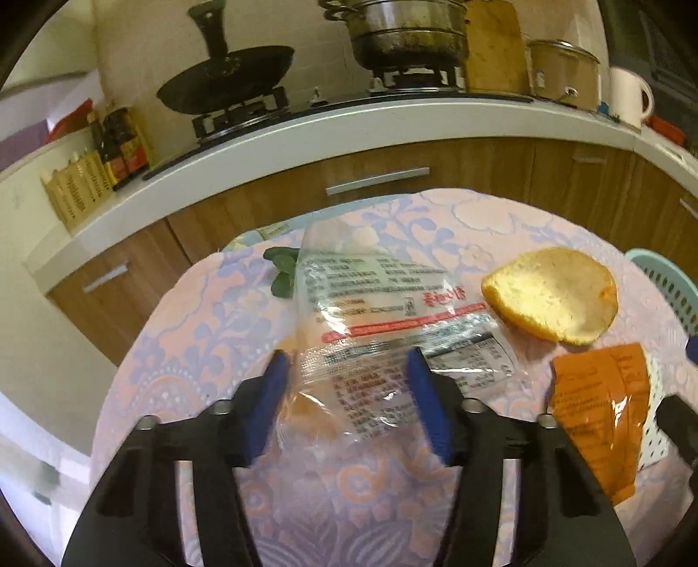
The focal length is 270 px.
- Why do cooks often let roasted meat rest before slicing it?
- Resting helps the meat keep more of its juices when it is cut.
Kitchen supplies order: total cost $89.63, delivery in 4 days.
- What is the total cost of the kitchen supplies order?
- The total cost of the order is $89.63.
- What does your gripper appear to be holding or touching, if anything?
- A clear plastic bag with printed text
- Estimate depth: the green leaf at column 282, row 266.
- 192 mm
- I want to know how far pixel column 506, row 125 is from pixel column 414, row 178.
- 174 mm
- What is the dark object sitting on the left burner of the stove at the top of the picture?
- A black frying pan
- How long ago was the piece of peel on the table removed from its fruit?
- I can't tell from the photo how long ago it was peeled.
